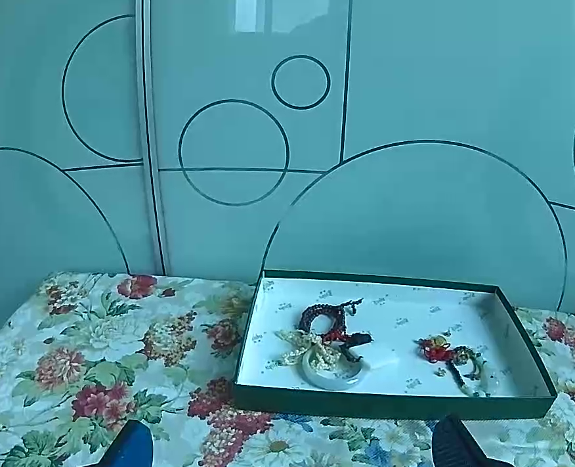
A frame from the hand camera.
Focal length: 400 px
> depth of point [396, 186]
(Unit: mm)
530 mm.
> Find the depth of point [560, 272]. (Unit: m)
0.547 m.
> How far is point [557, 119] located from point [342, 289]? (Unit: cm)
39.4 cm.
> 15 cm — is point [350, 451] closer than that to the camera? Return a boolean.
False
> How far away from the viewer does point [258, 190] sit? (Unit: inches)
21.8 in.
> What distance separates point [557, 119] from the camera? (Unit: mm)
455 mm.
